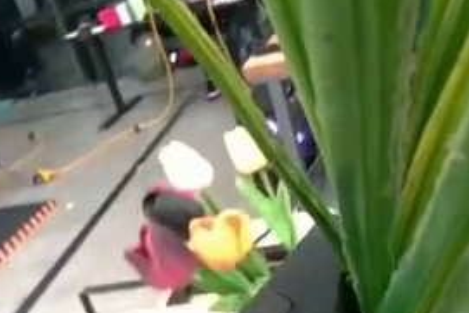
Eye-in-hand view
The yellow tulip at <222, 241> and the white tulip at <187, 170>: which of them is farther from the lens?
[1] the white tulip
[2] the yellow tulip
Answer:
[1] the white tulip
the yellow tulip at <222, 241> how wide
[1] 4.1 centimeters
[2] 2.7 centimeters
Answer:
[1] 4.1 centimeters
